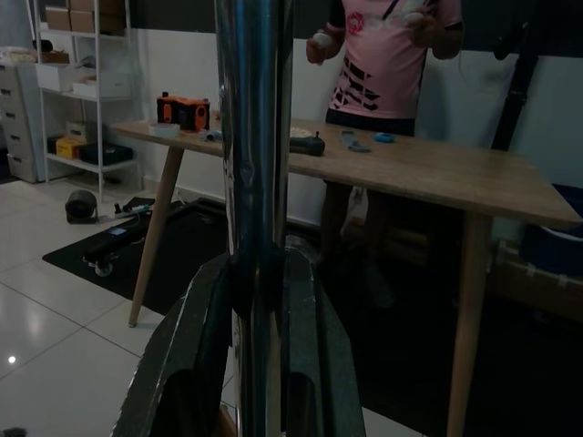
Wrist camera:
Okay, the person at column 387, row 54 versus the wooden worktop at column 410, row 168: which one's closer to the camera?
wooden worktop
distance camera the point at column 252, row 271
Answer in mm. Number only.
95
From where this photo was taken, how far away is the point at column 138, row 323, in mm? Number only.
1255
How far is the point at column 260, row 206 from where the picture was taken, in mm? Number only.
91
